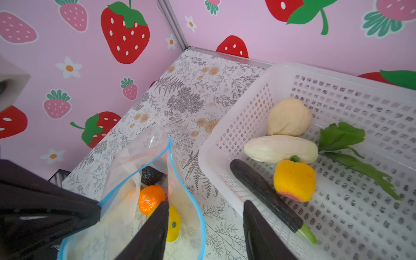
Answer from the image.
Query: Is my end effector aligned on the white basket seen at column 224, row 139 inside 3 cm?
a: No
b: Yes
Result: a
Query: Determine if the end effector, advanced 16 cm along its pointing direction, would still be short of the dark eggplant seen at column 263, row 193.
a: No
b: Yes
Result: a
Query: How far sideways must you move the gripper to be aligned with the dark eggplant seen at column 263, row 193?
a: 10.5 cm to the right
b: 10.5 cm to the left
Result: a
Query: Tell me how far into the scene the white basket seen at column 224, row 139 sits, measured from the camera.
a: 28.8 cm
b: 17.1 cm
Result: a
